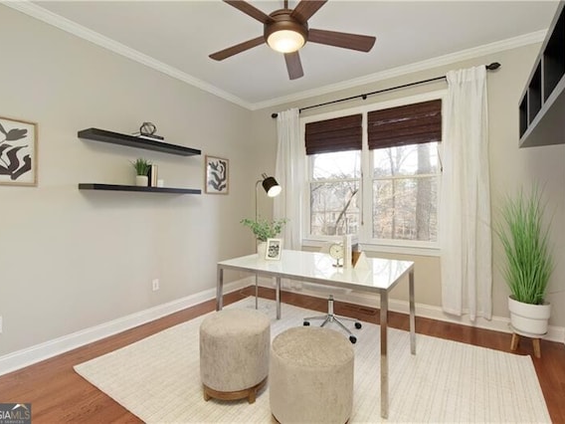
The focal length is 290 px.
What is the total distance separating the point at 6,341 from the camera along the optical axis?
7.16ft

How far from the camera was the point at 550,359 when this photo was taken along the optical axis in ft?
7.28

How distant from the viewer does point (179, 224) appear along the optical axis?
3.46 meters

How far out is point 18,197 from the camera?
223 cm

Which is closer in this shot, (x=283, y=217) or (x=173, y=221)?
(x=173, y=221)

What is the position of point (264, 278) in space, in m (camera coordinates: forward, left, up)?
(4.43, 0.28, -1.01)

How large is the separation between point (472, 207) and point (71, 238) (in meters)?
3.69

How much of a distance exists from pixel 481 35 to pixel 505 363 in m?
2.81

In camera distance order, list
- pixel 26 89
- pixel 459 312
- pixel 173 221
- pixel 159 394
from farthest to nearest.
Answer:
pixel 173 221 > pixel 459 312 > pixel 26 89 > pixel 159 394

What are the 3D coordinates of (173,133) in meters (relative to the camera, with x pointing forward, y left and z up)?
(3.37, 1.26, 0.90)

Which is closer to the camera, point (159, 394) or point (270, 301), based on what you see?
point (159, 394)

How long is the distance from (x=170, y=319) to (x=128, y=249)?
877mm

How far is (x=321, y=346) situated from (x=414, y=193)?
7.66 ft

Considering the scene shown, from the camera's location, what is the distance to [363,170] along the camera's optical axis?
11.7 feet

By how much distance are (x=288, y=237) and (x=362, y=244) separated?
3.28ft

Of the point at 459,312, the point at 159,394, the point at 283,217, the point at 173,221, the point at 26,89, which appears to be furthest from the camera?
the point at 283,217

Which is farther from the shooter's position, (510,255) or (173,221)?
(173,221)

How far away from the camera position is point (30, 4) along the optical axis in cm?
226

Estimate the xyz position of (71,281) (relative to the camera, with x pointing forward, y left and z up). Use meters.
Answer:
(2.53, 1.82, -0.60)

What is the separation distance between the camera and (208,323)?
71.9 inches

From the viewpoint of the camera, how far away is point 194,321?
3054 mm

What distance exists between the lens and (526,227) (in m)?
2.39

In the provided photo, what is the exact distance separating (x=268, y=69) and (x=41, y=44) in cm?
204
